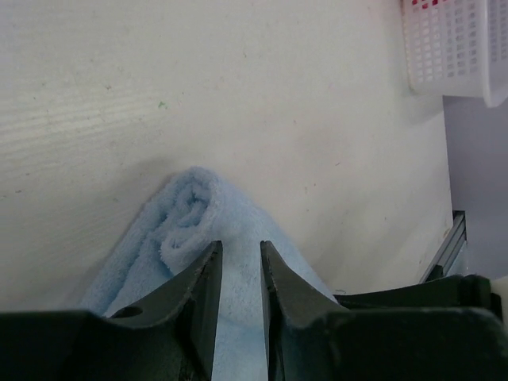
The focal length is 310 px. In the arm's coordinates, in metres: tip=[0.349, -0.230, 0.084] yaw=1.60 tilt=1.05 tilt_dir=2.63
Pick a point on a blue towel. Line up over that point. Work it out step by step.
Blue towel: pixel (198, 209)
Going straight down, the gripper lands at: (205, 236)
Error right in the picture ≈ 0.003 m
Error up in the picture ≈ 0.014 m
Picture right, in the arm's axes = (cos(yaw), sin(yaw)) = (cos(1.60), sin(1.60)) = (-0.029, 1.000)
Picture up, in the arm's axes = (-sin(yaw), cos(yaw)) = (-1.000, -0.029)
Move = error right × picture right + error up × picture up = 0.003 × (-0.029, 1.000) + 0.014 × (-1.000, -0.029) = (-0.014, 0.003) m
New position = tip + move = (0.349, -0.230) + (-0.014, 0.003) = (0.335, -0.227) m
Distance to move = √((-0.014)² + 0.003²) = 0.014 m
Lined up before the move (within 0.02 m)? 0.014 < 0.02, so yes
